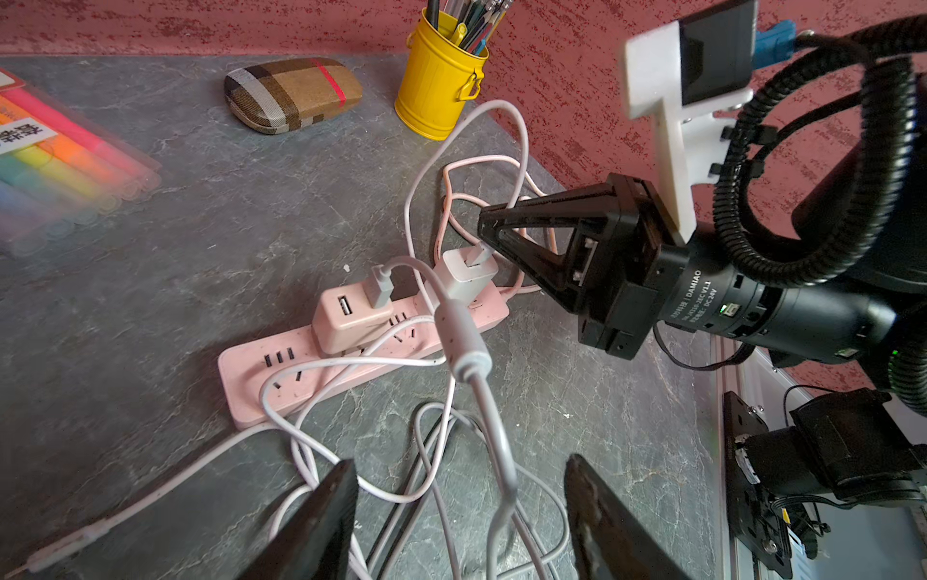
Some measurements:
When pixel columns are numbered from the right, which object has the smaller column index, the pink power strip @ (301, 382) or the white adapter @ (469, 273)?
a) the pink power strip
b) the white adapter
b)
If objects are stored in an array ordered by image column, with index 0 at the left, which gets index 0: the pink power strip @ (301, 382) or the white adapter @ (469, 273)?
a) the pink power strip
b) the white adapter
a)
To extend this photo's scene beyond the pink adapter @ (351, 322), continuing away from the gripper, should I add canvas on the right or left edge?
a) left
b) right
a)
